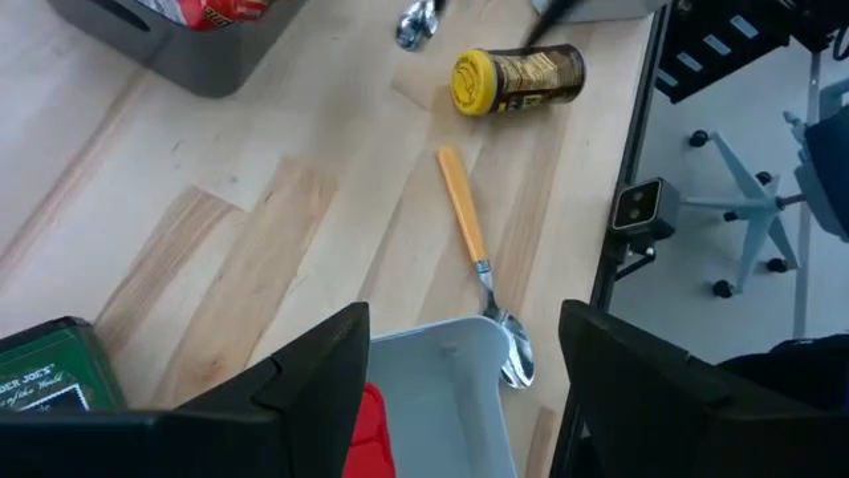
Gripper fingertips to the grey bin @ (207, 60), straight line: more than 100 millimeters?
Yes.
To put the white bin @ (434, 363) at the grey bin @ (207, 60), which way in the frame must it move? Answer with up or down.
Up.
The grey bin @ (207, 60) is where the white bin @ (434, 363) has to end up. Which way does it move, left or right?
Left.
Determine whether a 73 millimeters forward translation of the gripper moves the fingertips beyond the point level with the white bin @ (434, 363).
No.
